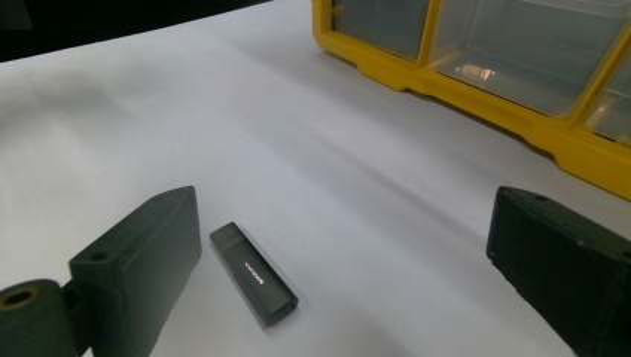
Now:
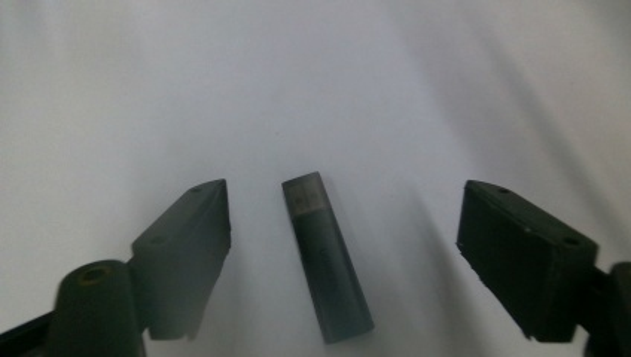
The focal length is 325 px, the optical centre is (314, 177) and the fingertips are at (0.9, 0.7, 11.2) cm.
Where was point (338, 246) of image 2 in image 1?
[259, 258]
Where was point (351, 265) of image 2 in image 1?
[272, 268]
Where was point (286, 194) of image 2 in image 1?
[213, 240]
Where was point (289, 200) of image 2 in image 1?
[216, 242]
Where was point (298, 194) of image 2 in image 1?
[222, 237]
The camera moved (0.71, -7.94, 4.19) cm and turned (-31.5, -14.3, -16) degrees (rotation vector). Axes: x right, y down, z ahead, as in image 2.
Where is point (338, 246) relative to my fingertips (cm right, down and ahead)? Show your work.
Match in image 1: (259, 258)
Lens distortion: small
Corrected for the turn = (259, 258) rotated by (31.5, 14.3, 16) degrees = (347, 69)
Shift in y = 69 - 246 = -177 px
Pixels from centre = 69 - 177 = -108 px
Depth = (focal length * move down - pixels from centre * move ahead) / shift = (325 * (-7.94) - (-108) * 4.19) / (-177) = (-2580.5 - (-452.52)) / (-177) = -2127.98 / (-177) = 12.0 cm
Right of the camera = (x - centre x) * depth / focal length = (338 - 314) * 12.0 / 325 = 0.9 cm
Down from the camera = (y - centre y) * depth / focal length = (246 - 177) * 12.0 / 325 = 2.5 cm
Offset = (right, down, depth) - fingertips = (0.9, 2.5, 12.0) - (0.9, 0.7, 11.2) = (0.0, 1.8, 0.8) cm
Would the fingertips close on that exact spot? no
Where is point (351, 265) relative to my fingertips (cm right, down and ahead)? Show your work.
Match in image 1: (272, 268)
Lens distortion: small
Corrected for the turn = (272, 268) rotated by (31.5, 14.3, 16) degrees = (357, 83)
Shift in y = 83 - 265 = -182 px
Pixels from centre = 83 - 177 = -94 px
Depth = (focal length * move down - pixels from centre * move ahead) / shift = (325 * (-7.94) - (-94) * 4.19) / (-182) = (-2580.5 - (-393.86)) / (-182) = -2186.64 / (-182) = 12.0 cm
Right of the camera = (x - centre x) * depth / focal length = (351 - 314) * 12.0 / 325 = 1.4 cm
Down from the camera = (y - centre y) * depth / focal length = (265 - 177) * 12.0 / 325 = 3.2 cm
Offset = (right, down, depth) - fingertips = (1.4, 3.2, 12.0) - (0.9, 0.7, 11.2) = (0.5, 2.5, 0.8) cm
Would the fingertips close on that exact spot? no
